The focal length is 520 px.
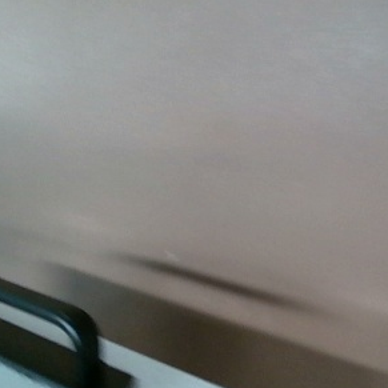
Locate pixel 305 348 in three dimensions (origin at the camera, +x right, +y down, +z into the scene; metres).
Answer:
(0.077, 0.107, 0.343)

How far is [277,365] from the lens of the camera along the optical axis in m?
0.36

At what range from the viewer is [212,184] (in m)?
0.37

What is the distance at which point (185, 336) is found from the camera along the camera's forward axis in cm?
40.7

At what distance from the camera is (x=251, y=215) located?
0.36m

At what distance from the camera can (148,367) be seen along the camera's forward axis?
0.27 meters

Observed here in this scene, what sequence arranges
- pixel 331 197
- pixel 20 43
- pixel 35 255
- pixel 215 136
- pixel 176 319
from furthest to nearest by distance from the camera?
pixel 35 255 → pixel 20 43 → pixel 176 319 → pixel 215 136 → pixel 331 197

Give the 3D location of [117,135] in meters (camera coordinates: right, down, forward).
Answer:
(-0.058, -0.045, 0.421)

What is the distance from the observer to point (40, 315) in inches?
10.35

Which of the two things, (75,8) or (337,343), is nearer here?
(337,343)

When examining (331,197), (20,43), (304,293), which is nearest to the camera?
(331,197)

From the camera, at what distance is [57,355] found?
270 mm

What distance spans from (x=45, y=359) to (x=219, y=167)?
0.17m

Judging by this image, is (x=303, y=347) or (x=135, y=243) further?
(x=135, y=243)

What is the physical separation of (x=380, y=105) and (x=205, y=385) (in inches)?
7.21

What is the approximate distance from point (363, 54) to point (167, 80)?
5.78 inches

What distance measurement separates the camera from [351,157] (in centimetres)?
30.6

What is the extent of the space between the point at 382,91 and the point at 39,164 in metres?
0.31

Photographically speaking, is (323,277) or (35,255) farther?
(35,255)

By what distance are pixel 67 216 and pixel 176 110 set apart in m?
0.15

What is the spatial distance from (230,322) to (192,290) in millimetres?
39

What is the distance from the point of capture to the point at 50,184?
1.571ft

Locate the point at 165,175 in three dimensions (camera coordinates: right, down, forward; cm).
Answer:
(-2.0, -1.3, 39.7)
